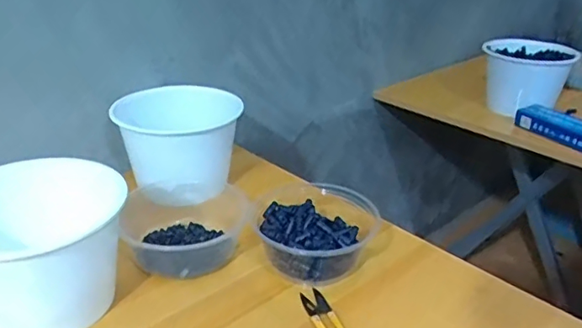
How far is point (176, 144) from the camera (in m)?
0.602
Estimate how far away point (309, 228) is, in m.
0.537
